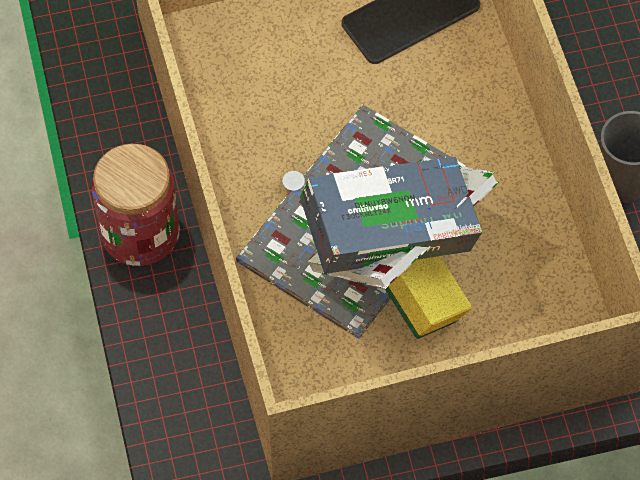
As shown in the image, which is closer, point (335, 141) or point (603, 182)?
point (603, 182)

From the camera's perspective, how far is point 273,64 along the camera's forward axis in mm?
2782

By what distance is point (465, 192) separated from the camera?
256.5 cm

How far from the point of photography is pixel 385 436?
2509 mm

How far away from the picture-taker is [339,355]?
2.61 metres

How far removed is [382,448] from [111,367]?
0.30 metres

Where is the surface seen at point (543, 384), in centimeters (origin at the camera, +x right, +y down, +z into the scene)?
(22.5, 14.5, 250.4)

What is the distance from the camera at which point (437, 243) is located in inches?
99.92

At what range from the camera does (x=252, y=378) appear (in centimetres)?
247.0

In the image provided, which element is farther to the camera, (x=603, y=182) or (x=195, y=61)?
(x=195, y=61)

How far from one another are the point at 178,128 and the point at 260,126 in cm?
13.5

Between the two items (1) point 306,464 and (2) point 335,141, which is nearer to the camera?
(1) point 306,464

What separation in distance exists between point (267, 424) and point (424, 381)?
0.16 metres

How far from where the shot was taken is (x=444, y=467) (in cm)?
254.7

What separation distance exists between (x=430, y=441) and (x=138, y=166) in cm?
41.4

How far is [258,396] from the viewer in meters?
2.45

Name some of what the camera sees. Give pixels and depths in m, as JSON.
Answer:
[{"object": "box", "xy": [389, 213], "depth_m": 2.530}, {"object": "jar", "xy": [135, 204], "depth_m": 2.558}]

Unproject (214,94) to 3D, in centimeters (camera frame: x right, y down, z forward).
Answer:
(-11.7, -16.1, 276.4)
